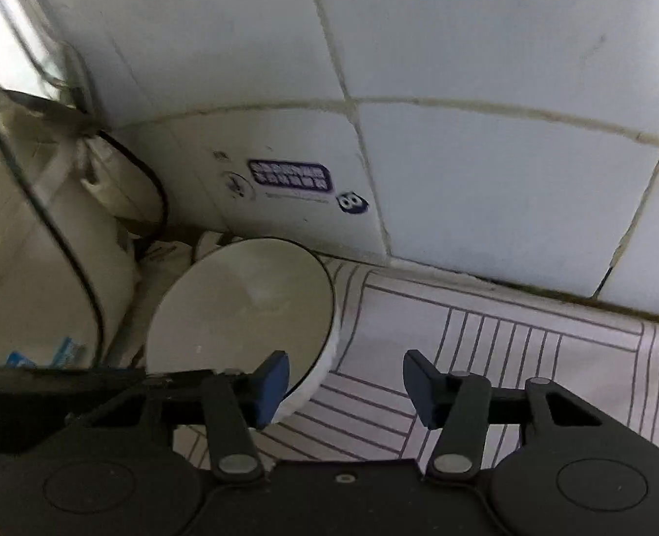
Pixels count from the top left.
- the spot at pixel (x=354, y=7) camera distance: 0.116 m
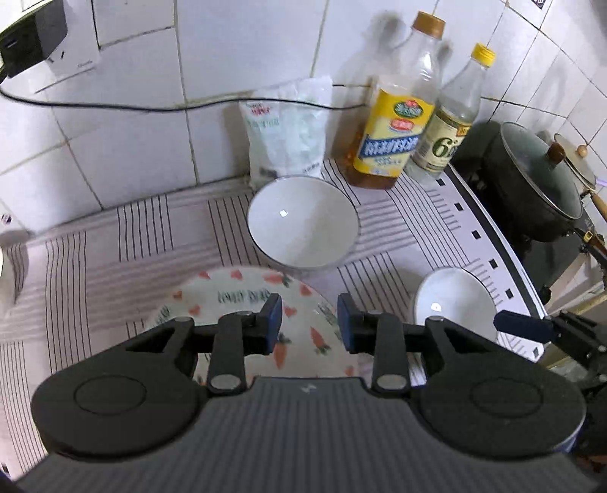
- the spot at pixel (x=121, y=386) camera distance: 0.051 m
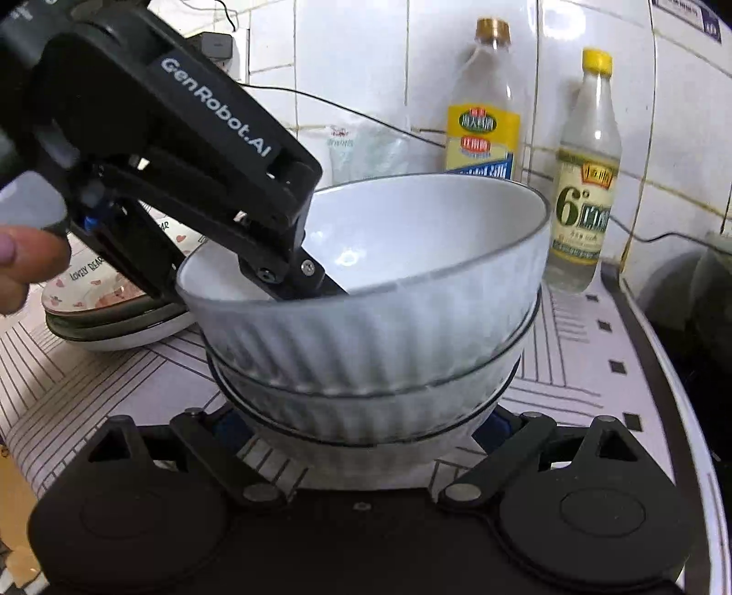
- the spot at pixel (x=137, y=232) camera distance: 0.112 m
